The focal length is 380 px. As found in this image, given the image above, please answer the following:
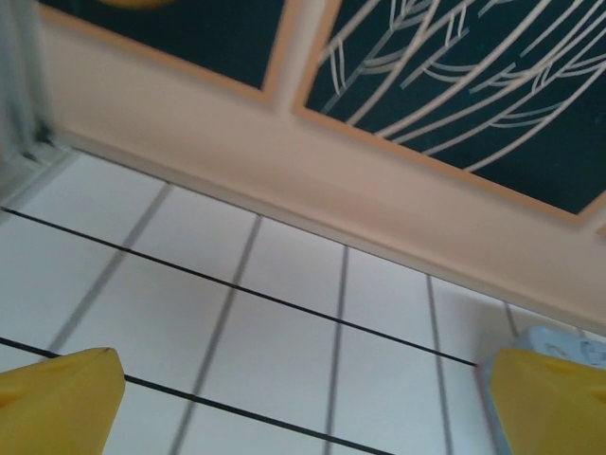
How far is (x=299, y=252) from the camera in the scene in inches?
15.10

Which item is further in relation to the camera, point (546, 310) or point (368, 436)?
point (546, 310)

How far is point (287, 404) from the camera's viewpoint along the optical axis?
0.274 m

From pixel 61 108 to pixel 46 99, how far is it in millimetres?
15

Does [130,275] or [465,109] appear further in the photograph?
[465,109]

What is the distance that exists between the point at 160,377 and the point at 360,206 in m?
0.264

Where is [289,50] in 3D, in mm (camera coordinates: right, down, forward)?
(-10, -157, 327)

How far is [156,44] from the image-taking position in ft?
1.115

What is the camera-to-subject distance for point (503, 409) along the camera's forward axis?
89 millimetres

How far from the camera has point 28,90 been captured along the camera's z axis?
0.372 m

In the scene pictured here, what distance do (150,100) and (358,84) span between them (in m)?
0.208

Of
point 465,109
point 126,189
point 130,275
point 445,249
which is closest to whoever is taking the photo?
point 130,275

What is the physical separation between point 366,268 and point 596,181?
0.237 meters

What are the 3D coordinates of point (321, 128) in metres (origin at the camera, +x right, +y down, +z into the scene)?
(0.020, -0.099, 0.369)

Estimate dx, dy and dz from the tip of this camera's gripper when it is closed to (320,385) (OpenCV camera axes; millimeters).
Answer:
(14, 87, 198)

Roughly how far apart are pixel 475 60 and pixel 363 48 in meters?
0.094

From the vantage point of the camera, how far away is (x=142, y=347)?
26.9 centimetres

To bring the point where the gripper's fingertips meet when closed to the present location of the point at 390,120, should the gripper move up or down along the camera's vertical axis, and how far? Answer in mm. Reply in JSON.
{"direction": "up", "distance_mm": 137}

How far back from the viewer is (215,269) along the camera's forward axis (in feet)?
1.102

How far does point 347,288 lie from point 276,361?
0.360 feet

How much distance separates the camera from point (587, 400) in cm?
6.6

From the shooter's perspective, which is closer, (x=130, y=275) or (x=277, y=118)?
(x=130, y=275)

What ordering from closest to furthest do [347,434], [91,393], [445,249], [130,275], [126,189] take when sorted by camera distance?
[91,393] < [347,434] < [130,275] < [126,189] < [445,249]

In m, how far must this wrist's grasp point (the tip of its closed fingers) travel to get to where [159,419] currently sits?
0.196

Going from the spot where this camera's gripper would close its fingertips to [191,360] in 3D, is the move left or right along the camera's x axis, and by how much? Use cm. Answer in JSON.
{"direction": "left", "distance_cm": 8.2}

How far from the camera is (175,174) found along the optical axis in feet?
1.329

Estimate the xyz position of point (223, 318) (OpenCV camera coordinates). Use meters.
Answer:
(-0.063, 0.072, 0.306)
